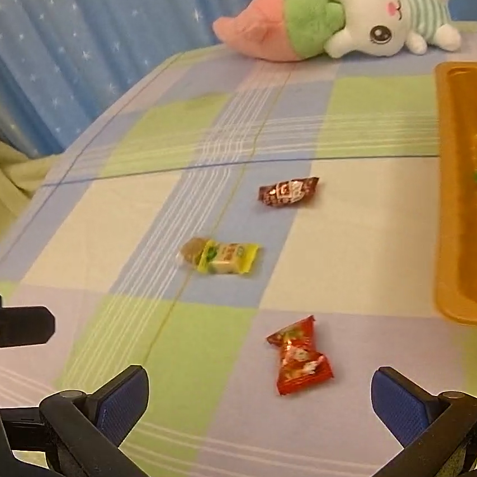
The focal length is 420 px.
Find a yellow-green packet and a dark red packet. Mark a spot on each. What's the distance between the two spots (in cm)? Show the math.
Yellow-green packet: at (228, 259), depth: about 32.2 cm
Dark red packet: at (288, 191), depth: about 35.2 cm
Difference across the image: about 7.6 cm
Depth difference = 35.2 - 32.2 = 3.0 cm
Straight-line distance = sqrt(difference across the image^2 + depth difference^2) = sqrt(7.6^2 + 3.0^2) = 8.2 cm
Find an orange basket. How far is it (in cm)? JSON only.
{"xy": [451, 199], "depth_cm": 21.8}
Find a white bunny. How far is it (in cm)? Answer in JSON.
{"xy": [339, 17], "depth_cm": 48.6}
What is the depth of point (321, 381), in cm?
24.4
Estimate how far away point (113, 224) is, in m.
0.427
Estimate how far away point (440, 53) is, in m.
0.477
